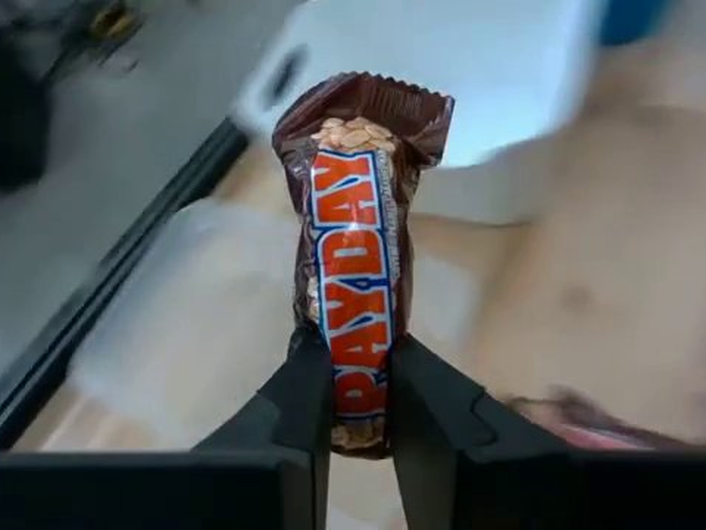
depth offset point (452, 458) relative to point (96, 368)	-0.26 metres
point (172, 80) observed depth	2.16 metres
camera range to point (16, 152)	1.91 metres
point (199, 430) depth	0.28 metres
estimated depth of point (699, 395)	0.24 metres
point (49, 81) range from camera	2.46 metres
